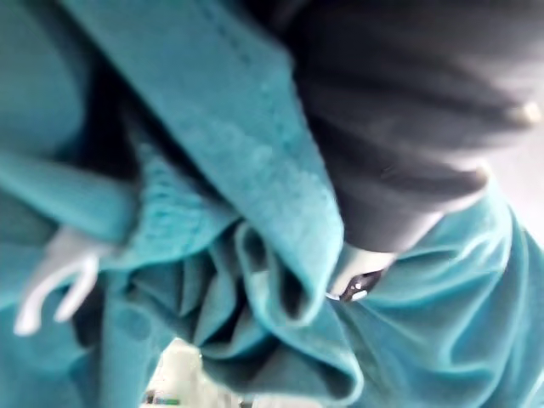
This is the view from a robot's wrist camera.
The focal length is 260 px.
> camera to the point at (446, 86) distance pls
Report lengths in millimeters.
Looks like 50 millimeters.
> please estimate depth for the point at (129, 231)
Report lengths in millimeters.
About 51 millimeters.
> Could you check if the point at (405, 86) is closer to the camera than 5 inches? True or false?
true
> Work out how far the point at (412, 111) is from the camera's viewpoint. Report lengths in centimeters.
It's roughly 5.3 centimeters from the lens.
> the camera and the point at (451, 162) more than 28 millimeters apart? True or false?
true
